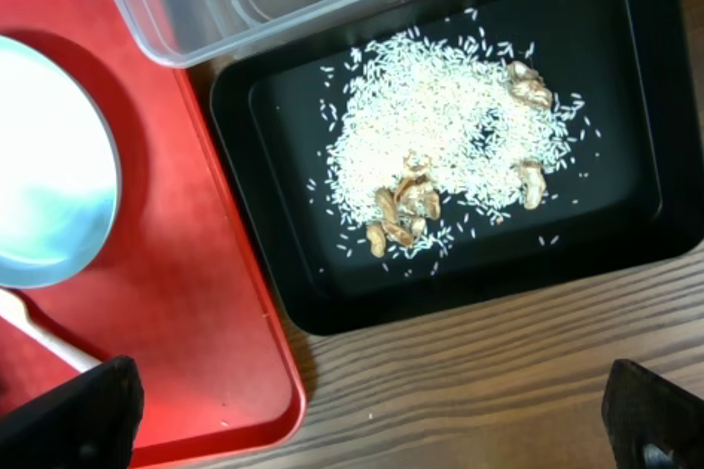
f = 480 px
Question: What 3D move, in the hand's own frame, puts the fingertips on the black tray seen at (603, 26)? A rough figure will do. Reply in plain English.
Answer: The gripper should go 14 centimetres right, 5 centimetres up and 24 centimetres forward.

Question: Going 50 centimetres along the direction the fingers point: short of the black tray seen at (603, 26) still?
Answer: Nope

